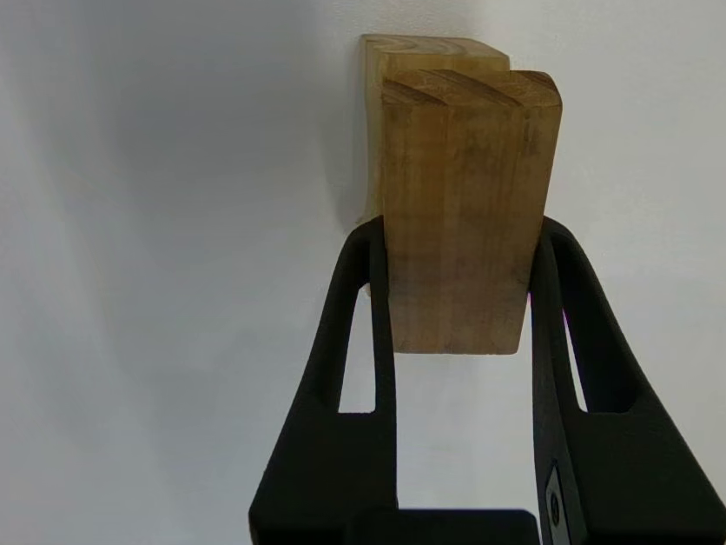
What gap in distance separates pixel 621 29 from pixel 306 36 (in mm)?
98

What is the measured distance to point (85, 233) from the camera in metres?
0.17

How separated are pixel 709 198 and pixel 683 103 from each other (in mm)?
41

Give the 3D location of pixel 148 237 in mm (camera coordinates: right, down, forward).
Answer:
(-66, -11, 178)

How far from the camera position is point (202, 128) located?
166 millimetres

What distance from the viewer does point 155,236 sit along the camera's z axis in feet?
0.59

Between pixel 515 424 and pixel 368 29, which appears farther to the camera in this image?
pixel 515 424

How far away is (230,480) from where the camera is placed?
229 mm

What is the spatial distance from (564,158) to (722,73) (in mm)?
60

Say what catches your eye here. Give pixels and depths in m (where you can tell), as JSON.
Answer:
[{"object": "paler arched block", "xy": [428, 51]}, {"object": "rectangular block", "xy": [465, 213], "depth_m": 0.120}]

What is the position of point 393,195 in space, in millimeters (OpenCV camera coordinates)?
(7, -17, 119)

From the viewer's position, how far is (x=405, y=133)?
111 millimetres

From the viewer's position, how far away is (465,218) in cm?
12.1

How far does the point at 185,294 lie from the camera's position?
18.9 cm

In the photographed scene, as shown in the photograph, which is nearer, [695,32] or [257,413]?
[695,32]

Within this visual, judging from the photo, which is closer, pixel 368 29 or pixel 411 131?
pixel 411 131

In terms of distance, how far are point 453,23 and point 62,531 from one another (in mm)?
234

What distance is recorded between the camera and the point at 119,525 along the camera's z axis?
0.754ft
